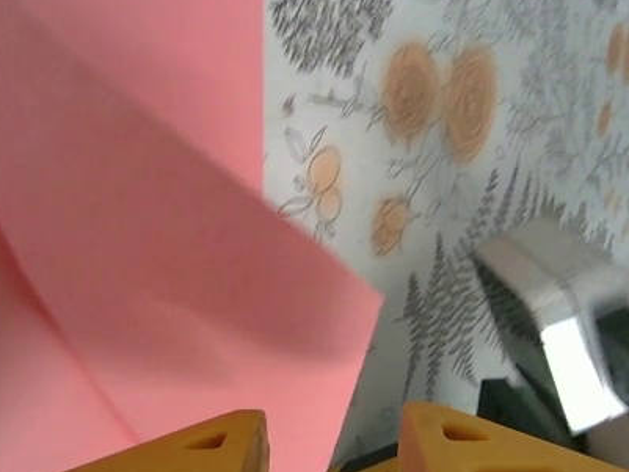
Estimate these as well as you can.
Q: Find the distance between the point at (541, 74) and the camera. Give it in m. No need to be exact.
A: 0.25
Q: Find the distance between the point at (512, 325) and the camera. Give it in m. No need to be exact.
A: 0.16
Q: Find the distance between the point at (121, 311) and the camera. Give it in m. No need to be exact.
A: 0.12
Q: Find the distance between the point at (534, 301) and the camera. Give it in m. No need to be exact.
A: 0.14
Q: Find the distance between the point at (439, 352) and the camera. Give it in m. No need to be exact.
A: 0.23
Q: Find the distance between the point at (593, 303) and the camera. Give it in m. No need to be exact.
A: 0.14
